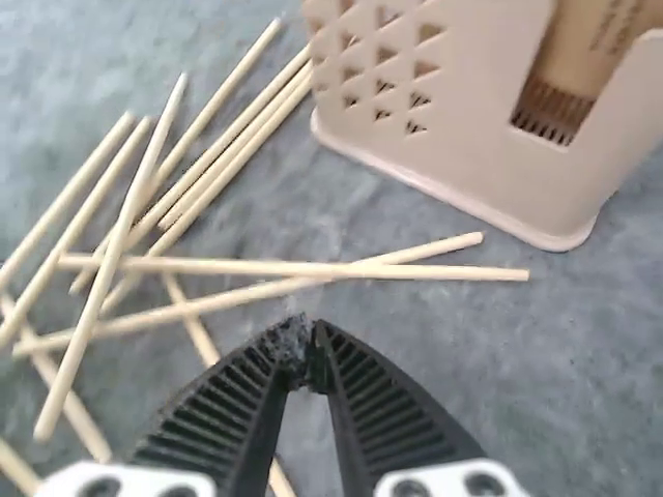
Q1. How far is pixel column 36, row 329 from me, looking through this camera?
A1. 200 millimeters

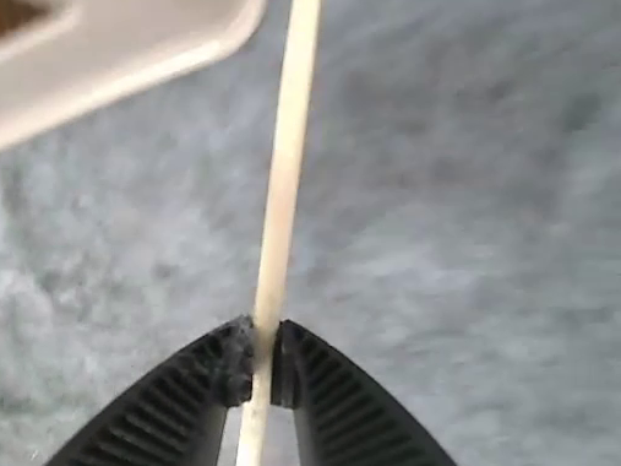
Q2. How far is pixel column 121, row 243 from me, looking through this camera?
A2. 175 millimeters

